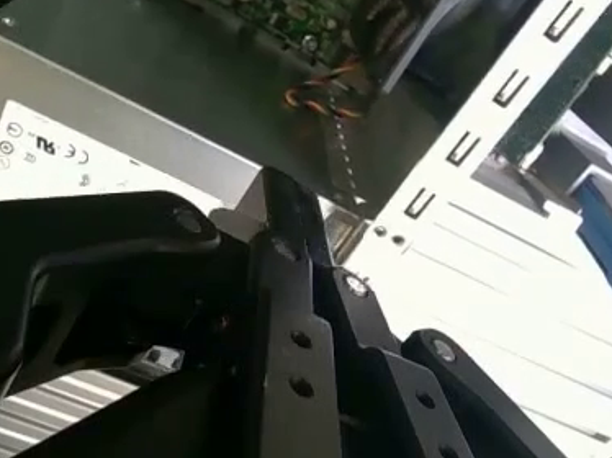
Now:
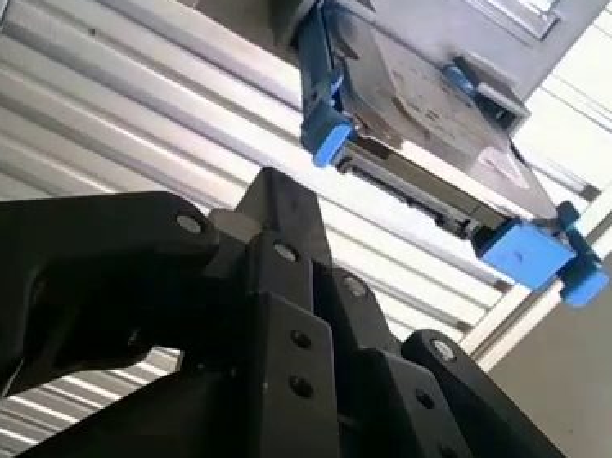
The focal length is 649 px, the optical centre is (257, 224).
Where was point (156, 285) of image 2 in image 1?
on the gripper
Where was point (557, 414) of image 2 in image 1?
out of view
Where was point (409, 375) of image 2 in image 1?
on the gripper
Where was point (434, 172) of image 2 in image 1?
out of view
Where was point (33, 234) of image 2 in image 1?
on the gripper
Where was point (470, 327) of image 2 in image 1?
out of view
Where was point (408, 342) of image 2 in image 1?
on the gripper
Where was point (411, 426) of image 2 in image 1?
on the gripper
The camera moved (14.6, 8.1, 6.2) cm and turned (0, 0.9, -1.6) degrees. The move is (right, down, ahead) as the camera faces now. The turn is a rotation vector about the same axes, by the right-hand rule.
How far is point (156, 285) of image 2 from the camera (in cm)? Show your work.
In image 1: it moves with the camera, so can't triangulate
Depth: about 9.6 cm
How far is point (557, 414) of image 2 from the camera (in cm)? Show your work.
In image 1: out of view, so can't triangulate
Depth: about 155.0 cm
